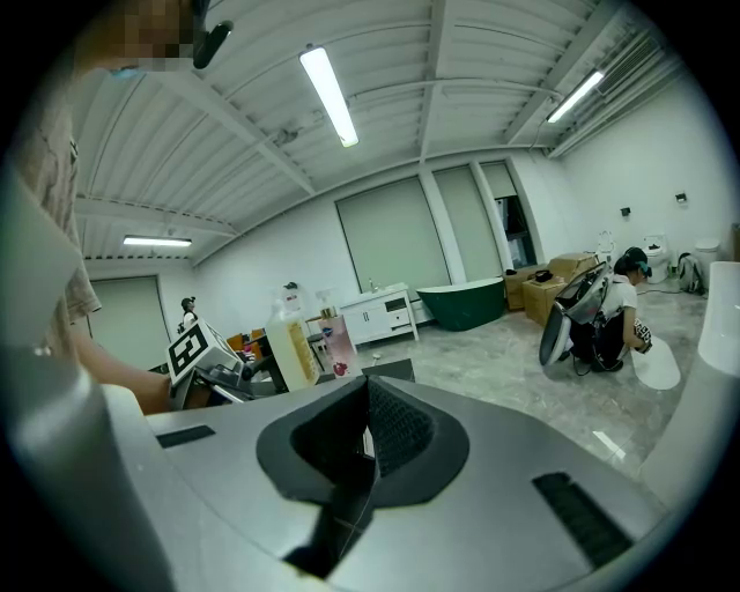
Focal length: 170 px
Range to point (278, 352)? ~0.42 m.
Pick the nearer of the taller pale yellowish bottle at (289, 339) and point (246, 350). The taller pale yellowish bottle at (289, 339).
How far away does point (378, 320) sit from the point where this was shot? ~2.44 m.
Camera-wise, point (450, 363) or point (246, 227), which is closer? Point (450, 363).
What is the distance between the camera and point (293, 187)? ~2.62 m.
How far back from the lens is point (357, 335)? ~2.52 m.
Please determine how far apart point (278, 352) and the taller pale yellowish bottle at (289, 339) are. ~0.05 m.
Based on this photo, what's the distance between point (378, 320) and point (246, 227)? ~3.15 m.
